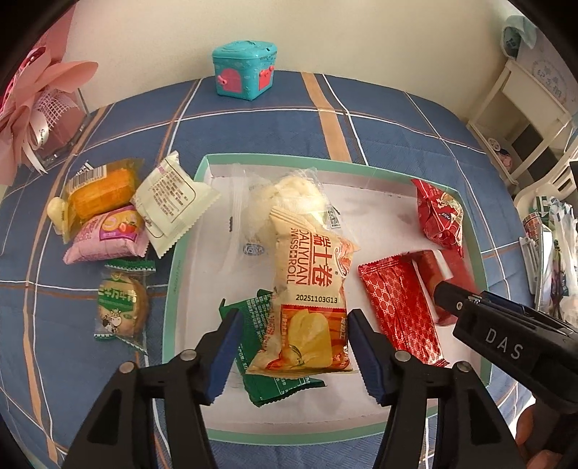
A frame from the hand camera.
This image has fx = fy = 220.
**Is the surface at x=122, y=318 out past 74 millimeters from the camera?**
Yes

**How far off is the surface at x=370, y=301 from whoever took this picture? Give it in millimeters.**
~177 millimeters

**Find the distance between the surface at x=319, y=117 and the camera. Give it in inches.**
~10.4 inches

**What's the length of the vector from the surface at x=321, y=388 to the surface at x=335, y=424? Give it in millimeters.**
~36 millimeters

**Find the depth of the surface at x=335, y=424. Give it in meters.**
~0.137 meters

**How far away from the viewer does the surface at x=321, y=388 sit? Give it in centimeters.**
~15.0 centimeters

